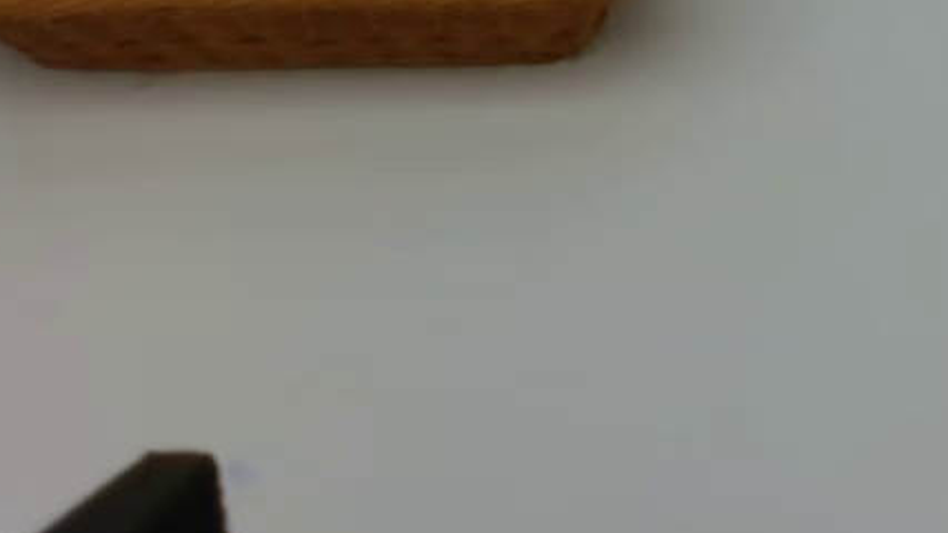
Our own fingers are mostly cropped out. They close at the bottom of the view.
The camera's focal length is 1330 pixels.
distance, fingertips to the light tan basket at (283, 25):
42.4 cm
